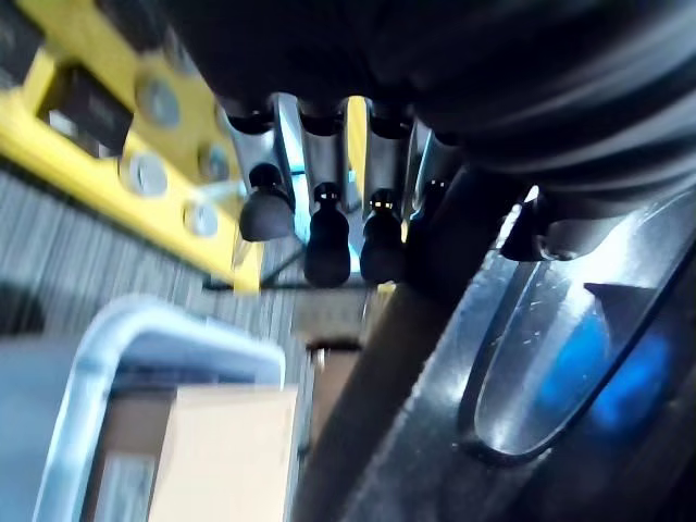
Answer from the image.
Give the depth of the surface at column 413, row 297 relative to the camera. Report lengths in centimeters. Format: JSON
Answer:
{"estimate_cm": 10.5}
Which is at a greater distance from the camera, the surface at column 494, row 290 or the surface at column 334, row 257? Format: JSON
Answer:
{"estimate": "surface at column 494, row 290"}
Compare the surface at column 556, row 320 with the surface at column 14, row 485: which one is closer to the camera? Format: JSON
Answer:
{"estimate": "surface at column 556, row 320"}
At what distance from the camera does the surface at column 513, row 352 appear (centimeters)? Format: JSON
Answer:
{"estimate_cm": 18.6}
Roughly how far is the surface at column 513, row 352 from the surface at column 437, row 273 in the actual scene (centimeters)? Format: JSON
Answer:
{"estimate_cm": 11.0}
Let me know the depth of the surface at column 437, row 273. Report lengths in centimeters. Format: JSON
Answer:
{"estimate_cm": 10.5}
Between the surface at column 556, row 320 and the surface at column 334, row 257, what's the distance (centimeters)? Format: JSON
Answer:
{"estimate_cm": 15.9}
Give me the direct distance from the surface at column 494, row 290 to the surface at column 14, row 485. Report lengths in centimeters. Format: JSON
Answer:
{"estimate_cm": 38.3}
